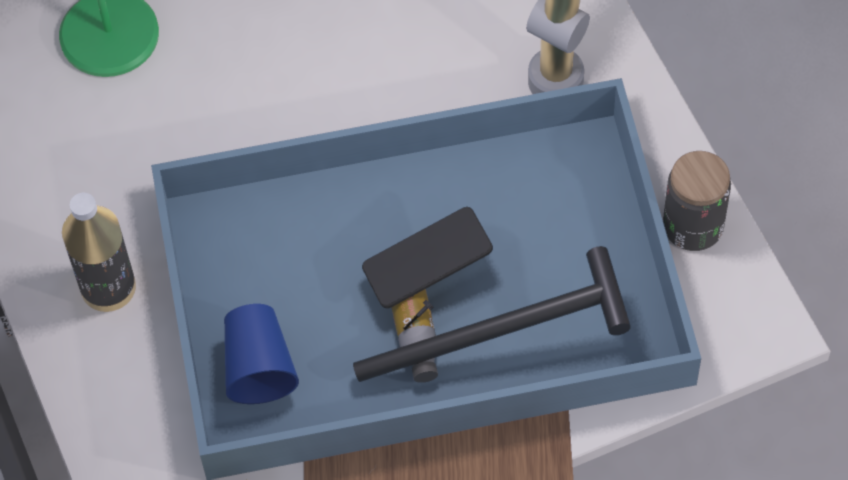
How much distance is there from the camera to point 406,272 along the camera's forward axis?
2.918 meters

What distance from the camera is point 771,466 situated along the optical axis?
151.46 inches

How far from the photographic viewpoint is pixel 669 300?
9.588 feet

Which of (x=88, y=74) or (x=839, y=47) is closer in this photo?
(x=88, y=74)

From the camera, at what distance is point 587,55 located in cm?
312.9

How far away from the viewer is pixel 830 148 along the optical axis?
4124 mm

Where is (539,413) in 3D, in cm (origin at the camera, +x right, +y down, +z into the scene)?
(13.9, 20.8, 288.1)

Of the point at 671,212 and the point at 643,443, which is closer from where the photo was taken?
the point at 671,212

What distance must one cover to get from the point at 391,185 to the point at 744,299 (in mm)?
466

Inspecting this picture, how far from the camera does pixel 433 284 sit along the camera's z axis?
2.907 meters

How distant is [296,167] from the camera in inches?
119.56

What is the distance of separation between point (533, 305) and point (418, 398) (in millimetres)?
183

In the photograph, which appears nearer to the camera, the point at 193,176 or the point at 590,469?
the point at 193,176

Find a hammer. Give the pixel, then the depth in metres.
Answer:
(512,321), 2.853 metres

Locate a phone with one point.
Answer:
(427, 257)

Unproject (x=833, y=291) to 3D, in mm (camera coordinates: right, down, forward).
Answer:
(681, 86, 3993)

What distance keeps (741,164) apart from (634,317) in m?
1.226

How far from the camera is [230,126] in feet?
10.146

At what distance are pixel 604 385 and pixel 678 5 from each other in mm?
1561
